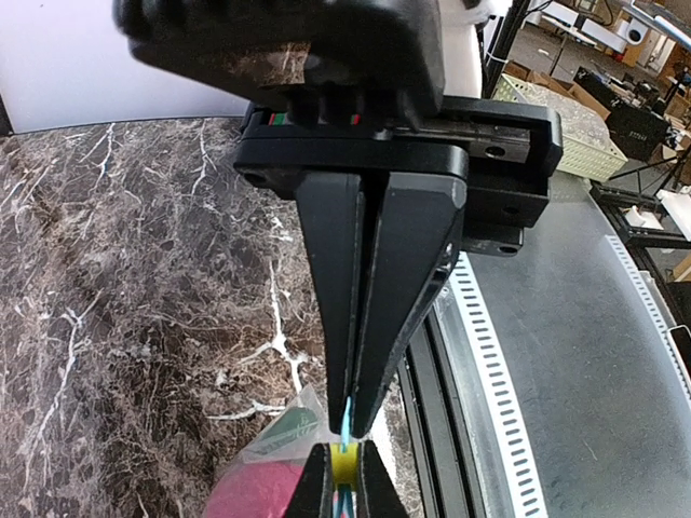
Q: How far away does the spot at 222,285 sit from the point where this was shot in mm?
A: That's 380 mm.
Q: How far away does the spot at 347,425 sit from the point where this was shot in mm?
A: That's 100 mm.
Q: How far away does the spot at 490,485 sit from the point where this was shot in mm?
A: That's 282 mm.
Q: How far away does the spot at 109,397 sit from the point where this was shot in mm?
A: That's 283 mm.
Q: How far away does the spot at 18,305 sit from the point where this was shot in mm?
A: That's 314 mm.
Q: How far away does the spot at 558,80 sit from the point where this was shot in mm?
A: That's 2977 mm.
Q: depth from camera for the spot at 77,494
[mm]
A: Looks like 220 mm.
